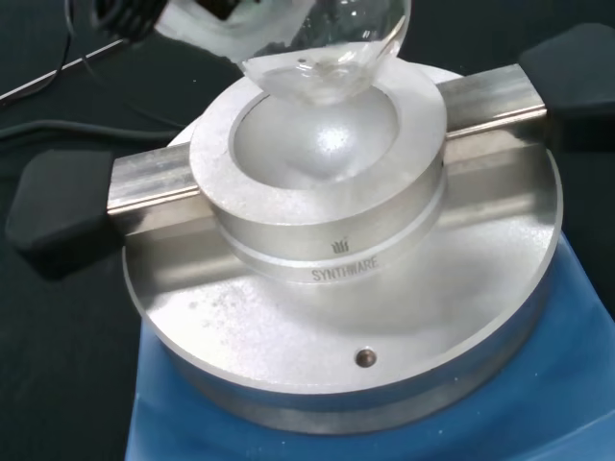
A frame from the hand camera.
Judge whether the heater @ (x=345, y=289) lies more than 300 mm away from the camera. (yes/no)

no

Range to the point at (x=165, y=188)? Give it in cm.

about 17.7 cm

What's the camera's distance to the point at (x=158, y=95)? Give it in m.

about 0.421 m

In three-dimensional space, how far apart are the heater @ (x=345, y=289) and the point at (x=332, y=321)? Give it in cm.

about 1.1 cm

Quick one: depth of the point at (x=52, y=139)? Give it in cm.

about 41.1 cm

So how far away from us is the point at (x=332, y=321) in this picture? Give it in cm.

about 16.3 cm

